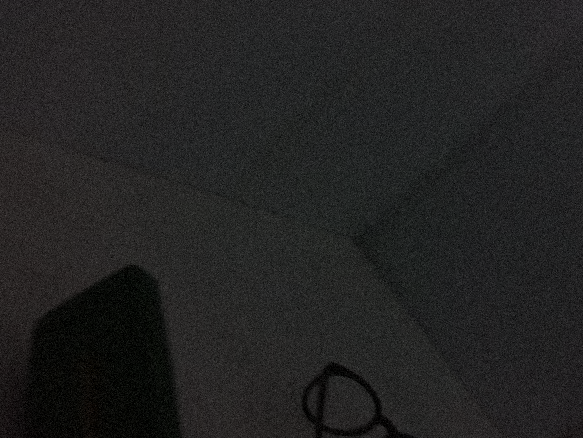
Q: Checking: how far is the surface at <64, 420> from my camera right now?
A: Maybe 10.3in.
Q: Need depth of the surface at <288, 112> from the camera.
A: Roughly 24.3in from the viewpoint.
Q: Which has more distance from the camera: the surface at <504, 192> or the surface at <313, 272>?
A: The surface at <504, 192> sits farther back.
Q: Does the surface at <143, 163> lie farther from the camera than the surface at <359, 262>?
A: no
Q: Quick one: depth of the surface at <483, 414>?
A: About 35.6in from the camera.
